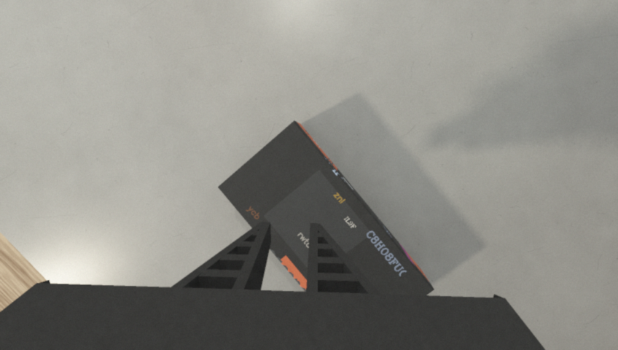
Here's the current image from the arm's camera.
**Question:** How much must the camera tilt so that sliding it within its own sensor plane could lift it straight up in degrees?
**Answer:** Approx. 82°

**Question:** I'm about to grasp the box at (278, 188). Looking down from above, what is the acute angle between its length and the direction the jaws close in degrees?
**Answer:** Approx. 49°

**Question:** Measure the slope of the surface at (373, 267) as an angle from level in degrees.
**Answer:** Approx. 0°

